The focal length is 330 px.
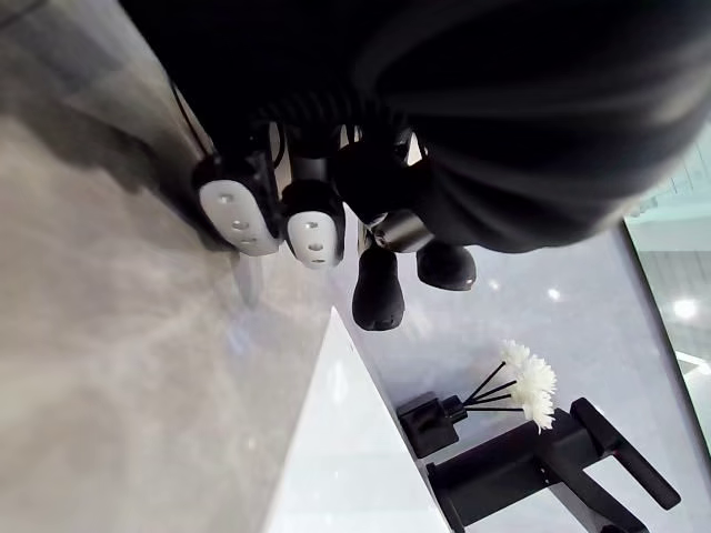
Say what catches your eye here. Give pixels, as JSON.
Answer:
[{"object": "black tap", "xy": [532, 465]}]

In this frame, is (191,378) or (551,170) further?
(191,378)

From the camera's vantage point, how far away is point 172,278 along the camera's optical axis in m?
0.073

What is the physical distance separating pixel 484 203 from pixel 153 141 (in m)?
0.079

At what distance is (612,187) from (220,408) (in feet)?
0.285

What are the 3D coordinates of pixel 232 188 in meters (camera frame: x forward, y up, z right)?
(0.086, 0.023, -0.034)

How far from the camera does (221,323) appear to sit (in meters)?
0.088

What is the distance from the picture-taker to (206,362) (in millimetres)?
77

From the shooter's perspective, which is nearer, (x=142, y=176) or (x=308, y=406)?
(x=142, y=176)

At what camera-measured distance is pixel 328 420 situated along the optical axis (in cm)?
17.7

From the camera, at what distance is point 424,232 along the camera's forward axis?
0.083 meters

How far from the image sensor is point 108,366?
5.1 cm

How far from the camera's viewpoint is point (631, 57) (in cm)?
3.6

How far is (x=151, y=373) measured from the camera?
0.194ft

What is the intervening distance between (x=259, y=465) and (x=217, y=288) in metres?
0.050

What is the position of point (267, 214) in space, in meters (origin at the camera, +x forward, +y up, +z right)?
(0.099, 0.019, -0.029)

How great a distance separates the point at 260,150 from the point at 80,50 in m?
0.038

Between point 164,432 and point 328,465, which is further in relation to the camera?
point 328,465
